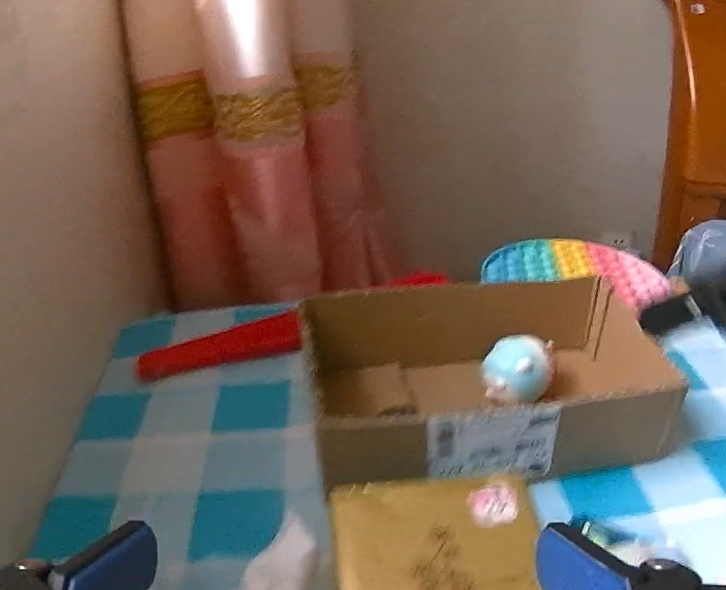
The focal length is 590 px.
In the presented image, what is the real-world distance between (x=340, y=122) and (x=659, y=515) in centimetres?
51.1

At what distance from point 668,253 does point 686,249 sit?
0.236ft

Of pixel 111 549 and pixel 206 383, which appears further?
pixel 206 383

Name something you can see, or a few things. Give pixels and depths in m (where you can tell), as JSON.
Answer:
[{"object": "open cardboard box", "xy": [379, 441], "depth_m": 0.290}, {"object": "rainbow bubble mat", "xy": [574, 262]}, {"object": "red folded fan", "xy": [220, 343], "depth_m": 0.463}, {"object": "round light-blue soft toy", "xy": [517, 367], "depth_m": 0.361}, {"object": "gold packet", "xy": [433, 583], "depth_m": 0.204}]

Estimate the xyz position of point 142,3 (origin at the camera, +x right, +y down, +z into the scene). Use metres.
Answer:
(-0.222, -0.312, 0.524)

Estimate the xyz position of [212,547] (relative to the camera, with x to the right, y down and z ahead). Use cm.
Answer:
(-8.4, 13.8, 29.4)

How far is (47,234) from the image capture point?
38.0 cm

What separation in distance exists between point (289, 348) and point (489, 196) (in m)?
0.847

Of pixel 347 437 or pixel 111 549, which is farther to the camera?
pixel 347 437

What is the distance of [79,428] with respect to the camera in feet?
1.293

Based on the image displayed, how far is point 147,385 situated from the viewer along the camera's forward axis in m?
0.438

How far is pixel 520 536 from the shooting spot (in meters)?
0.222

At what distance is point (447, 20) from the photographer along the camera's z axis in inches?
40.71

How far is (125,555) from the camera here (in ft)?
0.357

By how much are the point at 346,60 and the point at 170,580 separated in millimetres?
546

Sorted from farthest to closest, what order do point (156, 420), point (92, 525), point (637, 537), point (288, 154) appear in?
point (288, 154), point (156, 420), point (92, 525), point (637, 537)

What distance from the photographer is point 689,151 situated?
38.66 inches

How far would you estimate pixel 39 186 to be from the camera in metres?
0.372
